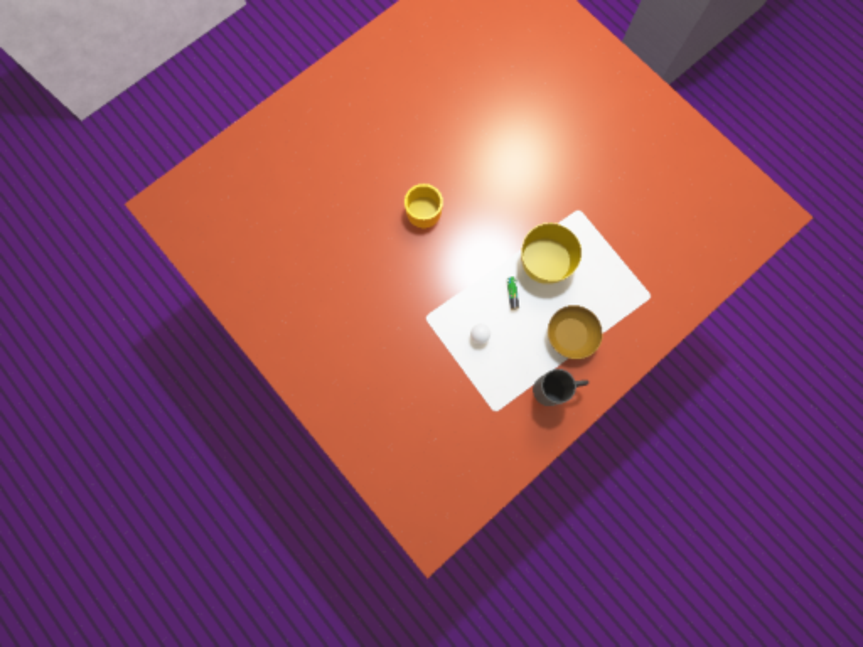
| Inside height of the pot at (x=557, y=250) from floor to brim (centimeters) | 6.1 cm |
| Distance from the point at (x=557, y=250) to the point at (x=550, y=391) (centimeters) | 31.4 cm |
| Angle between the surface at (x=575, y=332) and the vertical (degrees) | 89 deg |
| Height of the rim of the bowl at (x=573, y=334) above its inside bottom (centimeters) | 3.1 cm |
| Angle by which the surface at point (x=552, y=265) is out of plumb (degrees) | 90 deg |
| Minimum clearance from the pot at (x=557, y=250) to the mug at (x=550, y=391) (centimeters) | 18.7 cm |
